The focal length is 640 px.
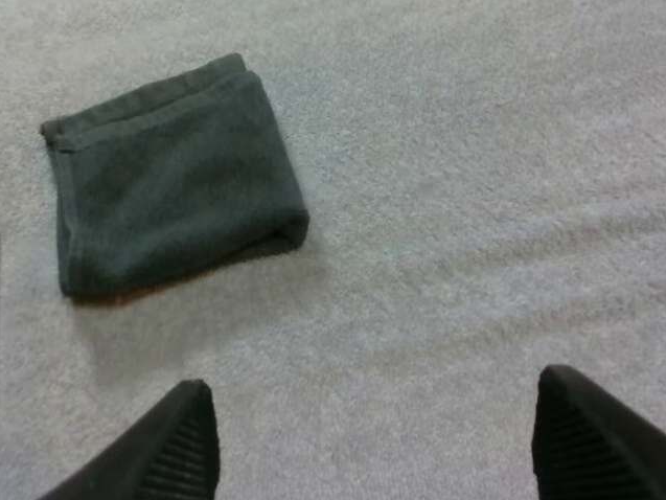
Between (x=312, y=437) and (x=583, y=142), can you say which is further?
(x=583, y=142)

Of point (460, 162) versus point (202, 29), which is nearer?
point (460, 162)

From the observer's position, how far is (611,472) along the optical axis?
3.06 inches

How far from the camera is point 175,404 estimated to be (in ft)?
0.304

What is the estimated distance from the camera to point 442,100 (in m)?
0.440

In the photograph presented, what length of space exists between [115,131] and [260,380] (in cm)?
19.6

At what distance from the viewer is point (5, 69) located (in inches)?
19.35

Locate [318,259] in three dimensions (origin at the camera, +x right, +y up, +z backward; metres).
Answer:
(-0.009, -0.006, -0.383)

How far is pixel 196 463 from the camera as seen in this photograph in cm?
9.4

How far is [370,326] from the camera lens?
1.176ft

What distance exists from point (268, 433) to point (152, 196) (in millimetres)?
162

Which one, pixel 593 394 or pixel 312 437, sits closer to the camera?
pixel 593 394

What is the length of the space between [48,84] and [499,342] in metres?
0.371

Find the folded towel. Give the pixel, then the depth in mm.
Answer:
[170, 186], 396 mm

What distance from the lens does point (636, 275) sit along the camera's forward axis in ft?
1.184

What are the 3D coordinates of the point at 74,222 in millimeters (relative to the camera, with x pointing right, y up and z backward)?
(-152, 16, -382)

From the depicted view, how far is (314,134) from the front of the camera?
1.425ft

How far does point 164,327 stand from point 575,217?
252 millimetres
